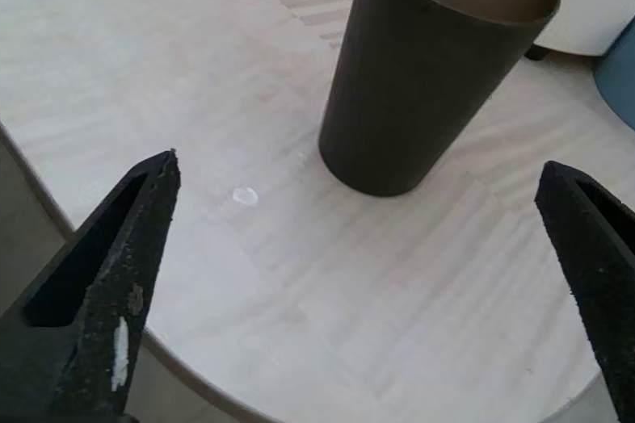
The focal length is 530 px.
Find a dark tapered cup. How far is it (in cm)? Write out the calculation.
Pixel: (435, 81)
Endpoints: (344, 37), (503, 77)
Size in pixels = √((503 - 344)² + (77 - 37)²) = 164 px
True size ≈ 7.0 cm
Distance = focal length × true size / size in pixels = 530 × 7.0 / 164 = 22.6 cm
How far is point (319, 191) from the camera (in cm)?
27.5
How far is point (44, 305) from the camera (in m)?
0.081
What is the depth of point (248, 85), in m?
0.313
